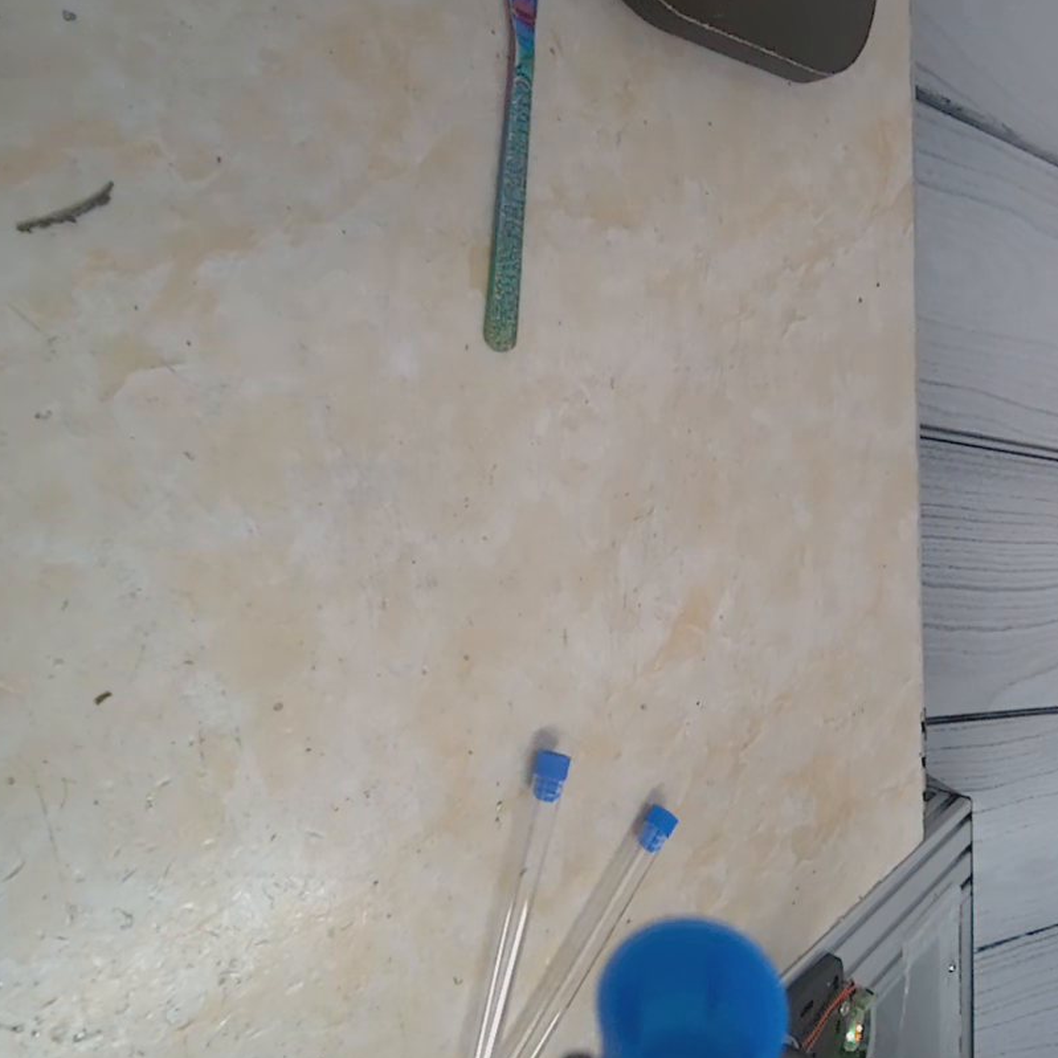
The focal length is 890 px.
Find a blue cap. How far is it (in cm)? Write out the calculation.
Location: (687, 993)
Edge pixels: (603, 1054), (780, 1054)
Size in the image = 780 - 603 = 177 px
Real size ≈ 1.5 cm
Depth = focal length · real size / size in the image = 890 · 1.5 / 177 = 7.5 cm
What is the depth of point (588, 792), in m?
0.445
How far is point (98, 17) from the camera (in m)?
0.261
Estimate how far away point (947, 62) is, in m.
0.626
